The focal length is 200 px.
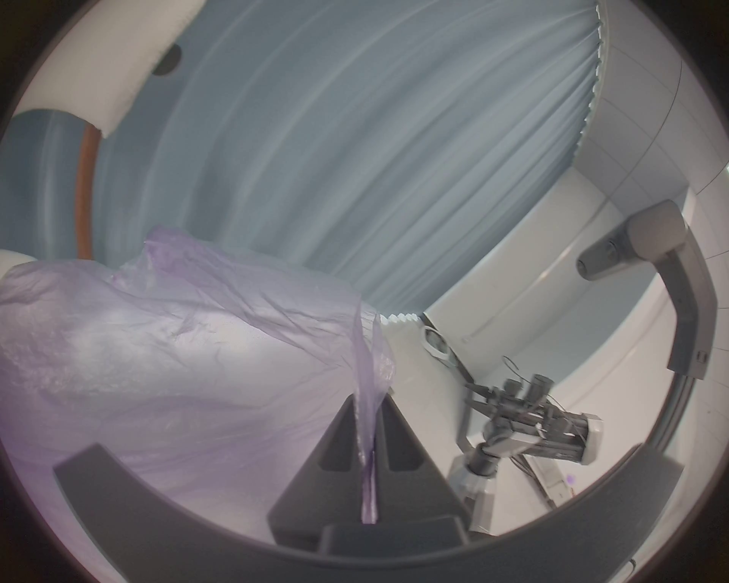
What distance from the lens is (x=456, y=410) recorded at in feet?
4.413

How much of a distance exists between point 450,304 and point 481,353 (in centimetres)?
67.0

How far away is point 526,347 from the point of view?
1.685m

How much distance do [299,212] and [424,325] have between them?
2010mm

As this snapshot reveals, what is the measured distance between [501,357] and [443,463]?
1.470 m

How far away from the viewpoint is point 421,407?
115.9cm

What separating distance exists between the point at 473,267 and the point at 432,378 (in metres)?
1.237

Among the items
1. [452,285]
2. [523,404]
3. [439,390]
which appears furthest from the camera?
[452,285]

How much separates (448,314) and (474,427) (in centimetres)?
127.8

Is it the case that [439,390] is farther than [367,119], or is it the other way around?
[439,390]

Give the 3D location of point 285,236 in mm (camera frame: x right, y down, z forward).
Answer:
(-246, -172, 574)

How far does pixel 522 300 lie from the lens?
1.710m

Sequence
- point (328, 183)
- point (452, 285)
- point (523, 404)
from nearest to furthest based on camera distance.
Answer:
point (523, 404), point (328, 183), point (452, 285)

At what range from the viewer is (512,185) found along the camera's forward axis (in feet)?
2.984

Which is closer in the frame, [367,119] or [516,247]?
[367,119]

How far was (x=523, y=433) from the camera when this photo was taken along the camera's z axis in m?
0.308

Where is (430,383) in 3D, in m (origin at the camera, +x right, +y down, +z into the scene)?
(0.534, 0.737, 1.456)

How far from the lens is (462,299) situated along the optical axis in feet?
6.739

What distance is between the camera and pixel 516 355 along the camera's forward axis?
1739 mm

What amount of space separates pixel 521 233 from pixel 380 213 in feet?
6.169

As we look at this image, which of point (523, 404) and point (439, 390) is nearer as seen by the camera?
point (523, 404)

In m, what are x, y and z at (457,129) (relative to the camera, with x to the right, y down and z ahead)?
(0.285, -0.498, 0.459)

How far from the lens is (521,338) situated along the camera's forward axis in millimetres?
1722
